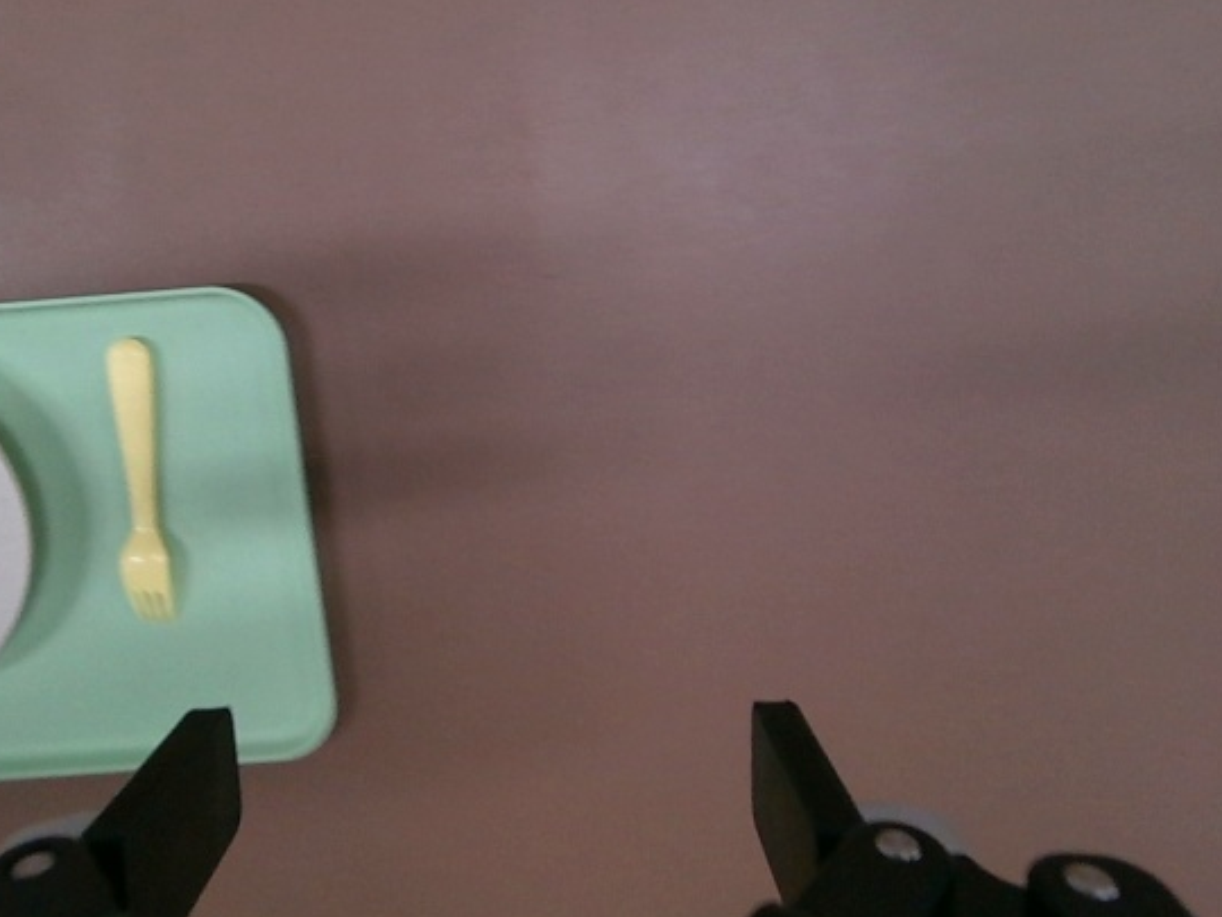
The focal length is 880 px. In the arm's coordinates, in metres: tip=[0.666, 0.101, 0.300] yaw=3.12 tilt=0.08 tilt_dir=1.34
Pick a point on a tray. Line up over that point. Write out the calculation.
Tray: at (87, 687)
Going straight down, the gripper lands at: (536, 399)
Gap right in the picture ≈ -0.255 m
Gap up in the picture ≈ -0.161 m
Picture right, in the arm's axes = (cos(yaw), sin(yaw)) = (cos(3.12), sin(3.12)) = (-1.000, 0.022)
Picture up, in the arm's axes = (-sin(yaw), cos(yaw)) = (-0.022, -1.000)
Move = gap right * picture right + gap up * picture up = -0.255 * (-1.000, 0.022) + (-0.161) * (-0.022, -1.000) = (0.259, 0.155) m
New position = tip + move = (0.666, 0.101) + (0.259, 0.155) = (0.925, 0.256) m
Distance to move = sqrt(0.259^2 + 0.155^2) = 0.302 m
Lined up before moving (within 0.02 m)? 0.302 >= 0.02, so no
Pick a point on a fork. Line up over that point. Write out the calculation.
Fork: at (127, 361)
Going straight down, the gripper lands at: (536, 399)
Gap right in the picture ≈ -0.209 m
Gap up in the picture ≈ 0.025 m
Picture right, in the arm's axes = (cos(yaw), sin(yaw)) = (cos(3.12), sin(3.12)) = (-1.000, 0.022)
Picture up, in the arm's axes = (-sin(yaw), cos(yaw)) = (-0.022, -1.000)
Move = gap right * picture right + gap up * picture up = -0.209 * (-1.000, 0.022) + 0.025 * (-0.022, -1.000) = (0.208, -0.030) m
New position = tip + move = (0.666, 0.101) + (0.208, -0.030) = (0.874, 0.071) m
Distance to move = sqrt(0.208^2 + (-0.030)^2) = 0.210 m
Lined up before moving (within 0.02 m)? 0.210 >= 0.02, so no
